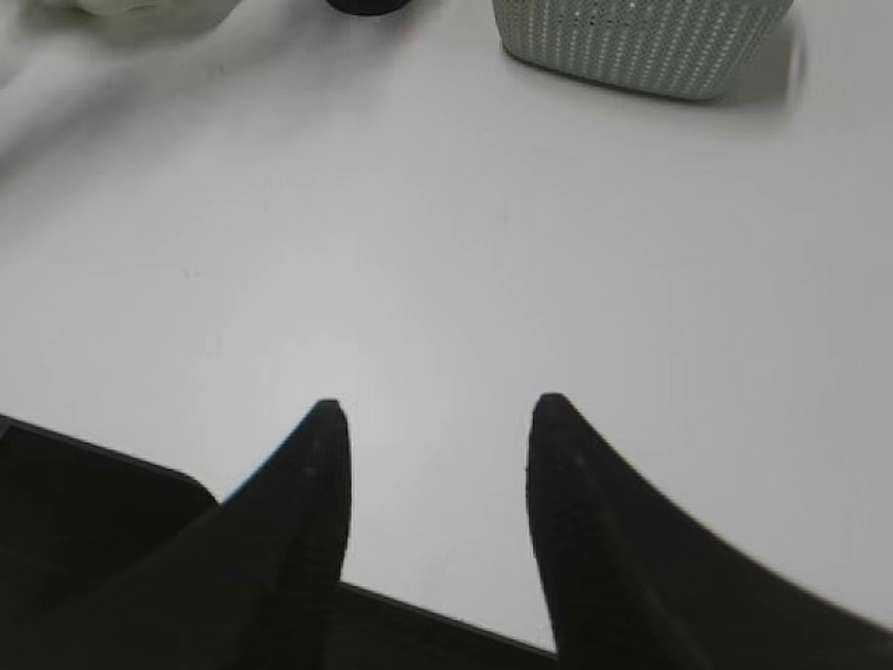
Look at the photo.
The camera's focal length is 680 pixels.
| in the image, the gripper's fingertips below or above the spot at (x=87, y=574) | Above. |
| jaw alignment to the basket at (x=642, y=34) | 0.129 m to the right, 0.052 m up. |
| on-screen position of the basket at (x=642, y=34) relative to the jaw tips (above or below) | Above. |
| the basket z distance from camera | 0.423 m. |
